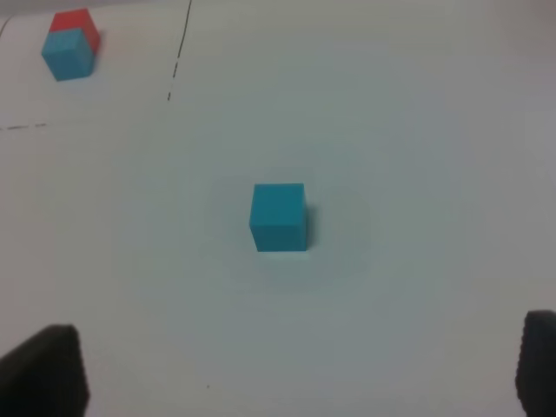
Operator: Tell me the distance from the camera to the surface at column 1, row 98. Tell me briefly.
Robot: Roughly 60.7 cm.
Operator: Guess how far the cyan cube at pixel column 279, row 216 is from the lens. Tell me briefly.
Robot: Approximately 40.5 cm.
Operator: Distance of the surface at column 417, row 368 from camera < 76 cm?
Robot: yes
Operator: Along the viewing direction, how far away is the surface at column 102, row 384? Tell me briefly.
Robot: Roughly 38.5 cm from the viewpoint.
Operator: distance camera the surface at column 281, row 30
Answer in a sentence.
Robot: It's 63.8 cm away.
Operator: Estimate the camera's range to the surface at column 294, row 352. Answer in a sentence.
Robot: It's roughly 38.5 cm from the lens.
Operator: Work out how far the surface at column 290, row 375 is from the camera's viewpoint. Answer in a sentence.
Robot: The surface at column 290, row 375 sits about 37.5 cm away.
